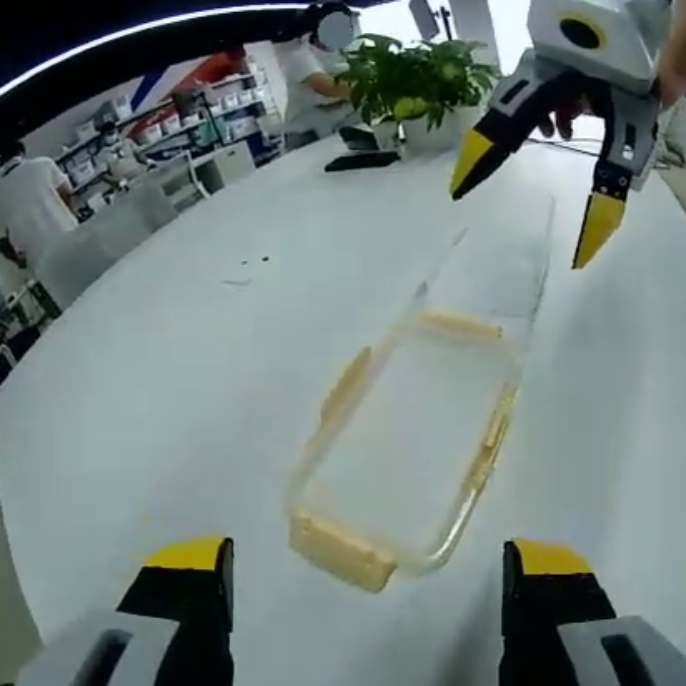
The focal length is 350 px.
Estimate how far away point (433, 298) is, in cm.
30.5
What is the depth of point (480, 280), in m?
0.312
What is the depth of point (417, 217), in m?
0.429
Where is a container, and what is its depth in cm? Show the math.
Location: (388, 477)
Opposite edges: (350, 363), (504, 433)
Apparent span = √((504 - 350)² + (433 - 363)²) = 169 px
Physical span ≈ 10.7 cm
Distance = focal length · physical span / apparent span = 350 · 10.7 / 169 = 22.2 cm
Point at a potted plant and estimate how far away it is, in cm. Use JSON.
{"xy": [418, 85], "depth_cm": 54.0}
